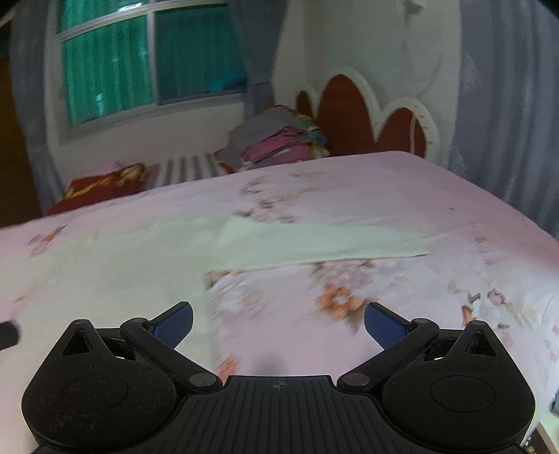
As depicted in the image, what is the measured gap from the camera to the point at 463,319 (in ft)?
0.85

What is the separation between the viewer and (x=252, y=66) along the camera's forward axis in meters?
1.57

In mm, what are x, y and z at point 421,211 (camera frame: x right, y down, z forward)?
(292, -64, 485)

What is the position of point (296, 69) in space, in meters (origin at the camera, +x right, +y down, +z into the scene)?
(0.119, -1.352, 1.709)

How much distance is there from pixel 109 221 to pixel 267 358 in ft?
1.57

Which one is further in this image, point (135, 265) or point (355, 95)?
point (355, 95)

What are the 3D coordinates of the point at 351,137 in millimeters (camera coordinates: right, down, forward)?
(389, -579, 1320)

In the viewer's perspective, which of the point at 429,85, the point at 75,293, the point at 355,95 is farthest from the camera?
the point at 355,95

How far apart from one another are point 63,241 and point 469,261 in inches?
31.59

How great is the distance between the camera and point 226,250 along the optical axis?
402 mm

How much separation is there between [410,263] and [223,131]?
1.82 meters

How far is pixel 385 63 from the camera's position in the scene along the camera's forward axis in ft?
3.16

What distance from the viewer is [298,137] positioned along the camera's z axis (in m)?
1.40

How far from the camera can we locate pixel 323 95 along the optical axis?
4.816 ft

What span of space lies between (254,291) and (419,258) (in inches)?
10.06

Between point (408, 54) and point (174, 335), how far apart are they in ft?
4.21

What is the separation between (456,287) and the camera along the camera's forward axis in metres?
0.31

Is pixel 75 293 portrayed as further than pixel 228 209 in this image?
No

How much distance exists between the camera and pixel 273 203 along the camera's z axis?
53.0cm

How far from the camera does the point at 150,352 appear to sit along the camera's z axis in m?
0.07

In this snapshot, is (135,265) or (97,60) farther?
(97,60)

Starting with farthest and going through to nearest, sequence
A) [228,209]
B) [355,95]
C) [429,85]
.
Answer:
[355,95]
[429,85]
[228,209]

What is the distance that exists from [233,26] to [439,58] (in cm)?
143.3
